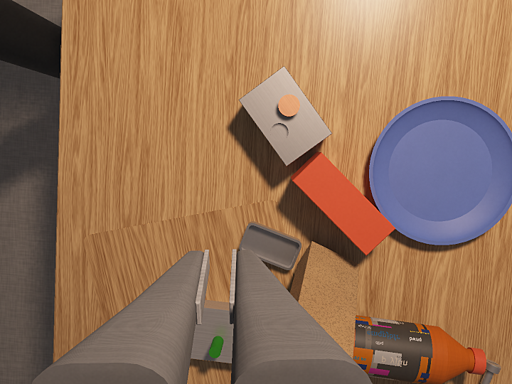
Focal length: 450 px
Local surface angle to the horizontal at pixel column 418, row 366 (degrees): 3
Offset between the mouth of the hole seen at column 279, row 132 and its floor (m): 0.004
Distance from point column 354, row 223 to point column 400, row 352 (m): 0.157
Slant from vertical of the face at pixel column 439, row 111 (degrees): 61
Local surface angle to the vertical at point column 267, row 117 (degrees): 90
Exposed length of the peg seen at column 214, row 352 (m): 0.031
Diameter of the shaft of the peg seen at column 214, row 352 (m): 0.014
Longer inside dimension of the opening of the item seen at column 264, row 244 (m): 0.067
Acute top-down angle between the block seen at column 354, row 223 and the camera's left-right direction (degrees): 45
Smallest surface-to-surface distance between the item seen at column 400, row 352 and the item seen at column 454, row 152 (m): 0.098
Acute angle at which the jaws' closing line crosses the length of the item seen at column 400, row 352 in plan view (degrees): 8
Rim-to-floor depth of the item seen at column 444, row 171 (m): 0.014
